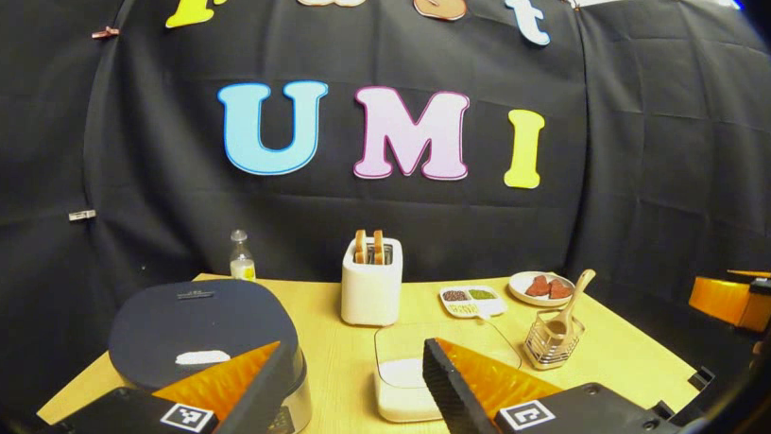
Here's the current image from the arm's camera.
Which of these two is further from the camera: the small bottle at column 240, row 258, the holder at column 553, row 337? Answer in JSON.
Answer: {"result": "small bottle"}
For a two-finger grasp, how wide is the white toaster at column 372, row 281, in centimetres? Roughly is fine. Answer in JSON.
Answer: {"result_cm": 12}
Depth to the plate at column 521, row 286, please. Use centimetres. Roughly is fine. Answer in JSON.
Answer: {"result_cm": 72}
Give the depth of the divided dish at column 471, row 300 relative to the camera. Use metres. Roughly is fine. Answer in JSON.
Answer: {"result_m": 0.67}
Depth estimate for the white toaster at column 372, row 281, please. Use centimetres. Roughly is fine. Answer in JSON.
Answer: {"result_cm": 56}
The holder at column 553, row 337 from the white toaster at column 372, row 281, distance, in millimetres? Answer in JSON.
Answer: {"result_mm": 350}
